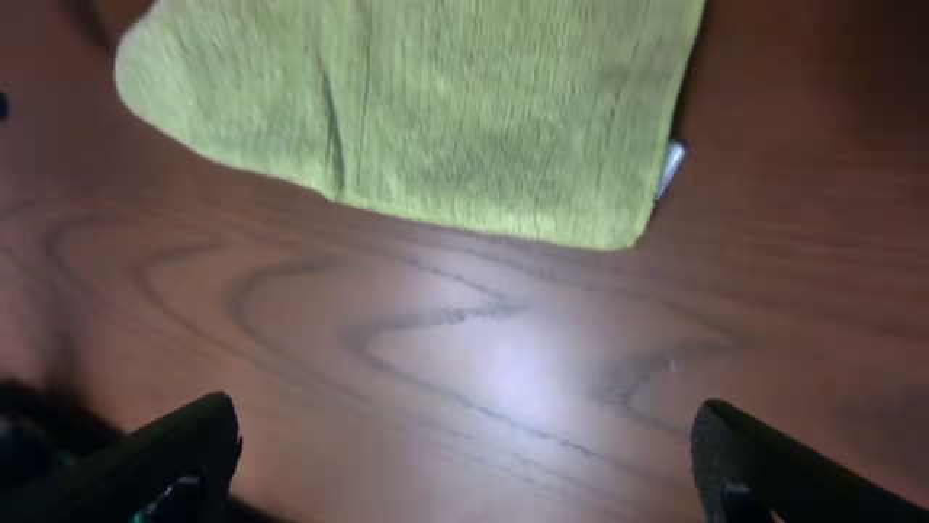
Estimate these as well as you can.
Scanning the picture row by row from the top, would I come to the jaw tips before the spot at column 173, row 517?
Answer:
yes
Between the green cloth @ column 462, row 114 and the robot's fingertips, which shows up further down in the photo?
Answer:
the robot's fingertips
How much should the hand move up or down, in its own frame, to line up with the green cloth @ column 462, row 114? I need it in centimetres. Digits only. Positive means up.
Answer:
4.3
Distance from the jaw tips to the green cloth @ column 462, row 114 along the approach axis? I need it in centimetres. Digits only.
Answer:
14.3
